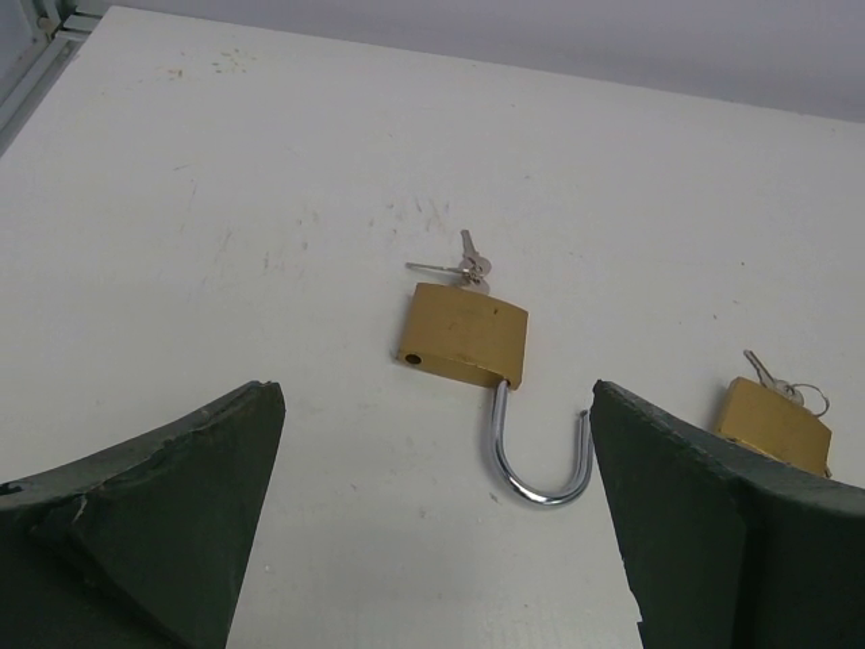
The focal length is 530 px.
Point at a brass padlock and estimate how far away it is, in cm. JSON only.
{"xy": [767, 418], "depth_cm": 28.7}
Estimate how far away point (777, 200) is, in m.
0.46
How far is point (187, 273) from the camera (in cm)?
29.8
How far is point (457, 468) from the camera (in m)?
0.26
